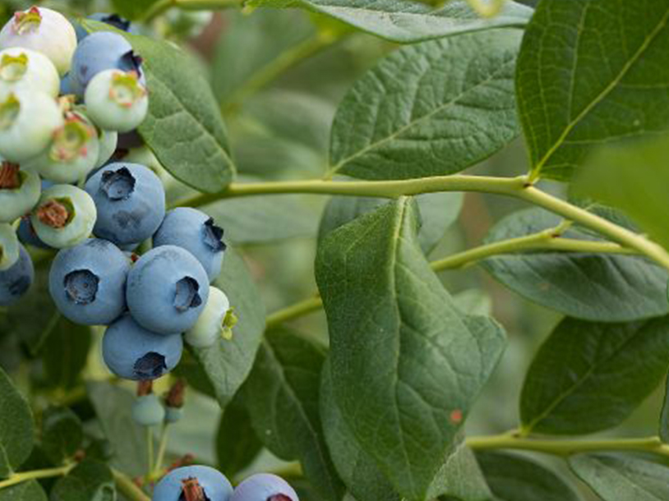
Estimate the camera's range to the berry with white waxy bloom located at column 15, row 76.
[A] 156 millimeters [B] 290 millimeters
B

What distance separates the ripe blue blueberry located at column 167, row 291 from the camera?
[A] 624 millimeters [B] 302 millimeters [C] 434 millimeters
B

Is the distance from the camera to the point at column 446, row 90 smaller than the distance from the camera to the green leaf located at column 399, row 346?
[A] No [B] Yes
A

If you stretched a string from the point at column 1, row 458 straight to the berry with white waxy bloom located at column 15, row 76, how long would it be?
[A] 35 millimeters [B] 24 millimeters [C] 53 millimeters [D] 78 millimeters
D

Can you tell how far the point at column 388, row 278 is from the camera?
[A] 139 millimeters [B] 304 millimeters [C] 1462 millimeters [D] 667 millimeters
B

